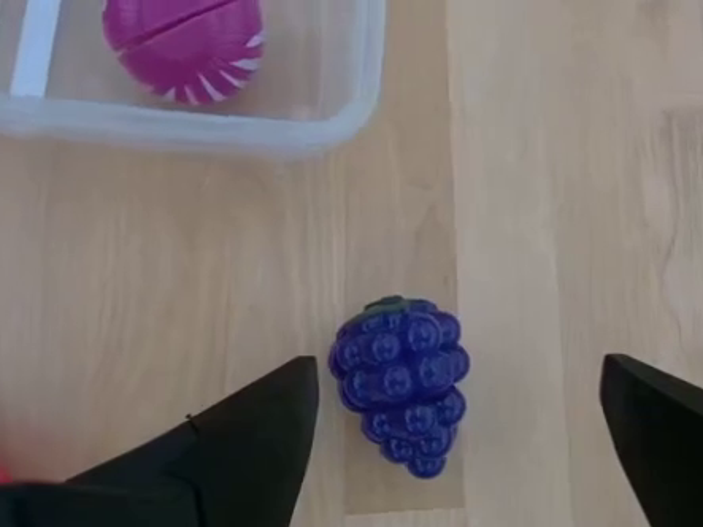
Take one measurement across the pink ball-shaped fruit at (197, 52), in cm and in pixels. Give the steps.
Real size: about 4.9 cm
Endpoints: (116, 52), (261, 52)
Size in pixels = 261 - 116 = 145 px
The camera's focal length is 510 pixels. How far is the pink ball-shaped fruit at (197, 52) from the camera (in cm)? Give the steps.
Depth = focal length * real size / size in pixels = 510 * 4.9 / 145 = 17.2 cm
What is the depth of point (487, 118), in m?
0.238
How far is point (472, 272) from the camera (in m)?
0.223
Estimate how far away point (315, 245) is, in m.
0.213
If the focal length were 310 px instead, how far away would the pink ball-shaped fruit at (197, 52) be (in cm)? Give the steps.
Depth = focal length * real size / size in pixels = 310 * 4.9 / 145 = 10.5 cm
